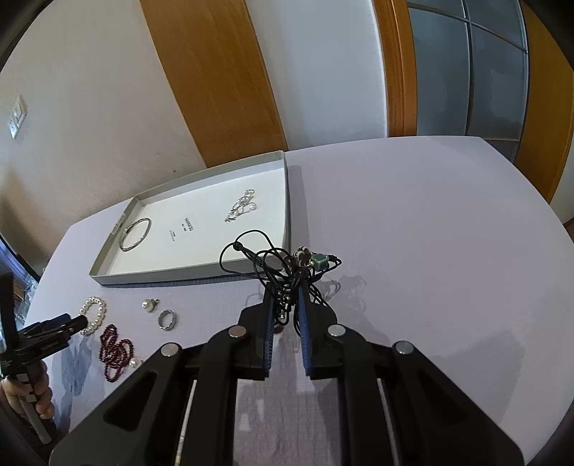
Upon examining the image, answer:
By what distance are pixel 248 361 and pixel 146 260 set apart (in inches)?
10.35

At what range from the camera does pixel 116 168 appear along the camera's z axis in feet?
1.315

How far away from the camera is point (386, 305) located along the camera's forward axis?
156mm

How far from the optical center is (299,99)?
0.327 m

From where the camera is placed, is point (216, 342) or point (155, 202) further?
point (155, 202)

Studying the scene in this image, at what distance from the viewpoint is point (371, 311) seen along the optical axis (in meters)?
0.157

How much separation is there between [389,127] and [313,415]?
438mm

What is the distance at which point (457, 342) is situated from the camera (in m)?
0.116

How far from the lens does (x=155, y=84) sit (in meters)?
0.281

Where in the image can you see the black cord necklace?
(283, 265)

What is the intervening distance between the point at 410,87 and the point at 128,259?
547 millimetres

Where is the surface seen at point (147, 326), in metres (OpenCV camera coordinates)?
(-0.150, 0.100, 0.187)

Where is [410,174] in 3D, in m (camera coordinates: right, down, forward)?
(0.168, -0.080, 0.259)

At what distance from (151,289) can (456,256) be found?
33.1cm

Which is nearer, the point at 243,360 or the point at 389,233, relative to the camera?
the point at 243,360

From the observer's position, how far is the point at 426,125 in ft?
2.011

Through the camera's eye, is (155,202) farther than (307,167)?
Yes

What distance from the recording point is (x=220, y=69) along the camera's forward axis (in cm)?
27.0
